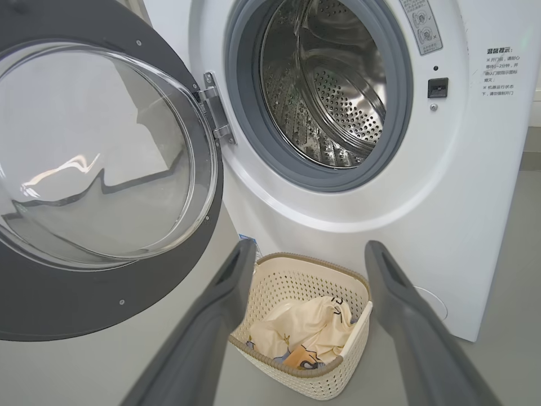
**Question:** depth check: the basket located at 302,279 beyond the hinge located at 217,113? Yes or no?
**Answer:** yes

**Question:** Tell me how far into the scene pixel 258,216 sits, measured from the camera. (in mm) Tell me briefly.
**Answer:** 638 mm or so.

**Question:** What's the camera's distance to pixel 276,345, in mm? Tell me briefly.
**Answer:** Around 533 mm.

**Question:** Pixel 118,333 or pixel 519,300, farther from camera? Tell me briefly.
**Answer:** Pixel 118,333, it's more distant.

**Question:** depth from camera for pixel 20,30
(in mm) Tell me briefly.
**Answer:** About 311 mm from the camera.

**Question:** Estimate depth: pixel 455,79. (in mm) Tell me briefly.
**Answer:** It's about 278 mm away.

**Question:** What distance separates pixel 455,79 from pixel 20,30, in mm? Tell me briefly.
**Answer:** Somewhere around 475 mm.

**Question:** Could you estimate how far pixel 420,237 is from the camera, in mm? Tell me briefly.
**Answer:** Pixel 420,237 sits about 394 mm away.

